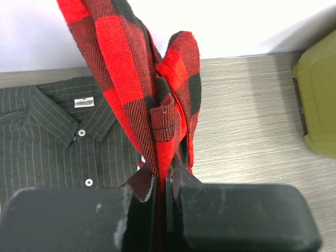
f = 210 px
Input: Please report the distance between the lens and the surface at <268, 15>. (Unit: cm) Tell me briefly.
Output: Close to 32.3 centimeters.
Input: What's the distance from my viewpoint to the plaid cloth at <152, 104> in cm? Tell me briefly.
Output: About 10.0 centimeters.
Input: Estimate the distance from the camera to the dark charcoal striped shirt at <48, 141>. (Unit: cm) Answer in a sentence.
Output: Its depth is about 34.9 centimeters.
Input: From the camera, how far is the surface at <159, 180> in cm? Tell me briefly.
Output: Maybe 9.0 centimeters.
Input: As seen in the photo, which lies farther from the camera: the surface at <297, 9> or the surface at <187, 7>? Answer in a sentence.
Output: I think the surface at <297, 9>.
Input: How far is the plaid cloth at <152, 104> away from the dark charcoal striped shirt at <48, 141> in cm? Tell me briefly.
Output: roughly 32.0 centimeters
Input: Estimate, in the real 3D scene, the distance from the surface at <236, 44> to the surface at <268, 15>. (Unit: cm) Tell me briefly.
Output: Looks like 8.3 centimeters.
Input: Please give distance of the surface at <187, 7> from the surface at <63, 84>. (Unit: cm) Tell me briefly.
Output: About 24.8 centimeters apart.
